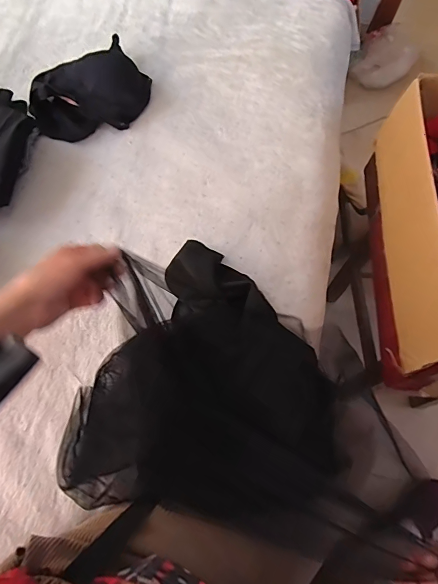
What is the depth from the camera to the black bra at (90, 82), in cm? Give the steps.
Edges: (39, 133), (148, 76)
True span across the line of sight ≈ 22.1 cm
Span in the image = √((148 − 39)² + (133 − 76)²) = 123 px
Focal length ≈ 390 px
Distance = focal length × true span ÷ span in the image = 390 × 22.1 ÷ 123 = 70.1 cm
